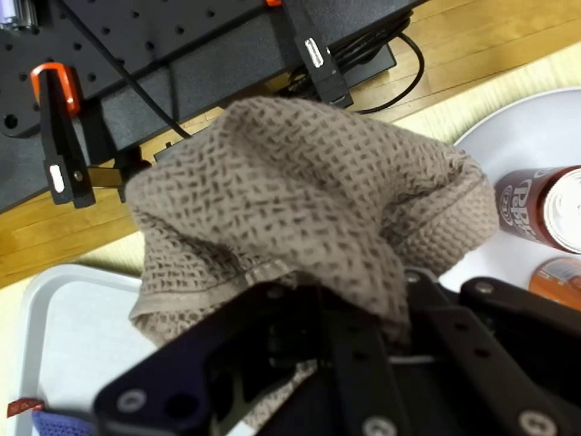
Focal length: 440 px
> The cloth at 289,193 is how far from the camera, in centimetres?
~12.6 centimetres.
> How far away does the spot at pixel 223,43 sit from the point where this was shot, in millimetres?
~327 millimetres.
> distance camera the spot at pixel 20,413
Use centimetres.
~43.6 centimetres.
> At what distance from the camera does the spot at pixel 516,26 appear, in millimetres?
~1040 millimetres.
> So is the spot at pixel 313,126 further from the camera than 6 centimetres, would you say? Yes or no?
Yes.
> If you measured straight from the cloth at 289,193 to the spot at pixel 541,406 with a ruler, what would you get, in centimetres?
~7.6 centimetres.
